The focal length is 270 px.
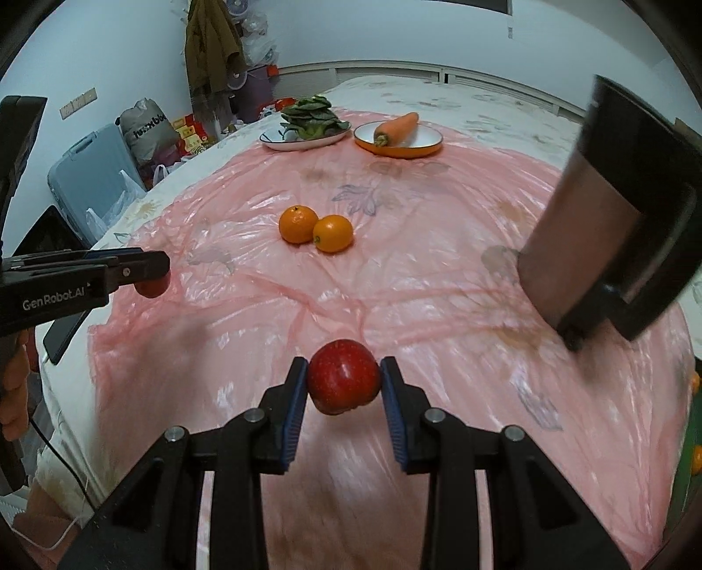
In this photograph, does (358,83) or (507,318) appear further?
(358,83)

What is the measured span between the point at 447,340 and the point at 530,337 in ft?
0.274

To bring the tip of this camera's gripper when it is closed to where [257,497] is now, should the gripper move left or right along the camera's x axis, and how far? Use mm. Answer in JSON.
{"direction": "left", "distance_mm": 21}

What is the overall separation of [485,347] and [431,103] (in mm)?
843

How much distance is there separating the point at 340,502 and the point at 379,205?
0.301 meters

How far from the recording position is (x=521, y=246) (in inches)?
10.67

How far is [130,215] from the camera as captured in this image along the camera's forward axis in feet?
1.280

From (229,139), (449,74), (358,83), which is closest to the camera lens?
(229,139)

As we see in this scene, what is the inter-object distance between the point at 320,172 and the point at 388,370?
0.346m

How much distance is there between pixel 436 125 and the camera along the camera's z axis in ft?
1.616

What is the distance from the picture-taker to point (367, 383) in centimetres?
10.3

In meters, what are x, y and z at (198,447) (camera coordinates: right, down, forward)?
(-0.043, 0.045, 0.062)

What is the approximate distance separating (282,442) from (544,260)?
0.881 ft

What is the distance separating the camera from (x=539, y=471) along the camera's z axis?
44mm

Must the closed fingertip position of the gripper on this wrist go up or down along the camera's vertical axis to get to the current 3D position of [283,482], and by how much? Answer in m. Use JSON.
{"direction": "down", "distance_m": 0.079}

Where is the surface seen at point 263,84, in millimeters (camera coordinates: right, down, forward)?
(-637, -1642, 1579)

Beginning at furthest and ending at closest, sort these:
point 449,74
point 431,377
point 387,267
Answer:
1. point 449,74
2. point 387,267
3. point 431,377

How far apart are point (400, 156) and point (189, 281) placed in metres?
0.376

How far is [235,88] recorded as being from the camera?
139.8cm

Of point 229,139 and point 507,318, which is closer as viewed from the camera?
point 507,318

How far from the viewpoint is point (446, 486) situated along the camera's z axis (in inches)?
1.79

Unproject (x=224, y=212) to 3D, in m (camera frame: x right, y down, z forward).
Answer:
(-0.161, -0.109, 0.328)

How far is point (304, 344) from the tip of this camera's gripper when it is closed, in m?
0.080

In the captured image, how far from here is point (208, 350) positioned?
20.3 centimetres

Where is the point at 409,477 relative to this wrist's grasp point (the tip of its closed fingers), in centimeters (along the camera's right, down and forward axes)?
(3.8, 7.3, 0.1)

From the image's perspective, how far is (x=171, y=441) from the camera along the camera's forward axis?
5.7 cm

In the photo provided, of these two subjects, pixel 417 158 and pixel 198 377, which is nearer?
pixel 198 377
